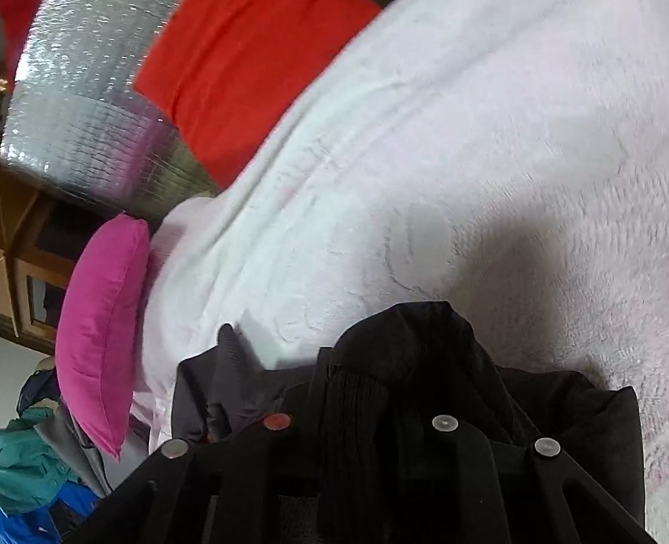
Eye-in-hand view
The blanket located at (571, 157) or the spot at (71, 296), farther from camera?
The spot at (71, 296).
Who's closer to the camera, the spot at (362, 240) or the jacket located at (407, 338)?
The jacket located at (407, 338).
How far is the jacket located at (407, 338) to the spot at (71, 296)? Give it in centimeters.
54.2 centimetres.
